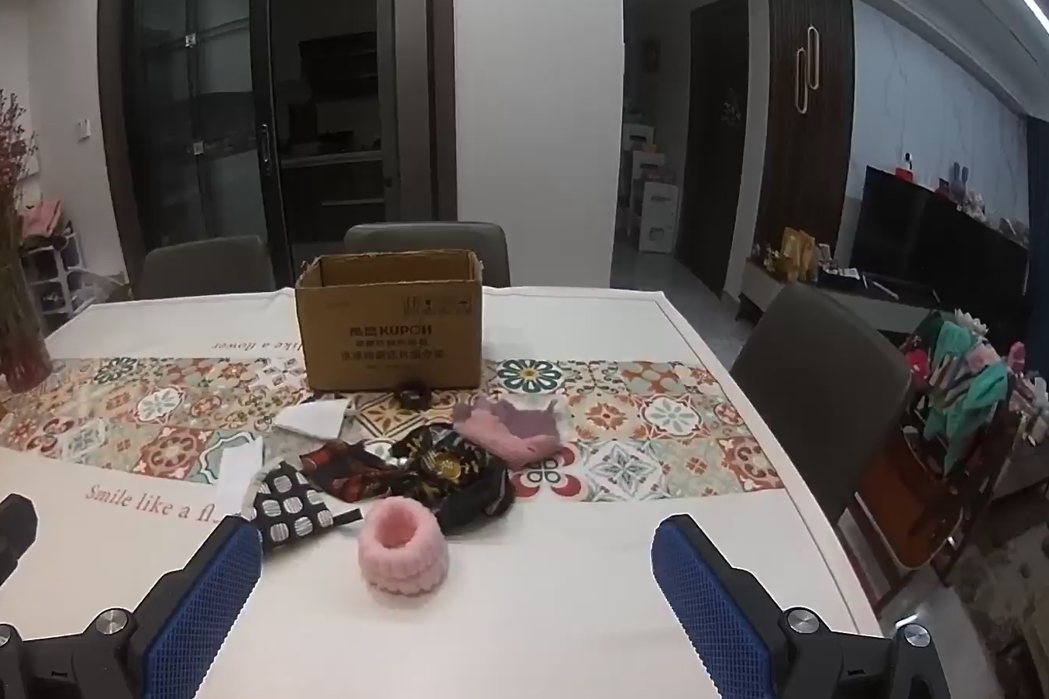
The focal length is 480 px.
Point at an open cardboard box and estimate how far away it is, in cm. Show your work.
Pixel: (389, 325)
Edge pixels: (299, 327), (481, 318)
Apparent size = √((481 − 299)² + (327 − 318)²) = 182 px
True size ≈ 23.0 cm
Depth = focal length × true size / apparent size = 480 × 23.0 / 182 = 60.7 cm
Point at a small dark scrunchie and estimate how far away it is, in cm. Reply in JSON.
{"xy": [416, 394], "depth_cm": 62.9}
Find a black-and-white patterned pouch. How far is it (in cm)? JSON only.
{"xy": [292, 507], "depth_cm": 42.4}
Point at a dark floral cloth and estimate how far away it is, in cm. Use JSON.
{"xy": [441, 472], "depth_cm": 46.7}
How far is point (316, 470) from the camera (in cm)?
50.0
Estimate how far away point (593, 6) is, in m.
1.232
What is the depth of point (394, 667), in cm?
31.8
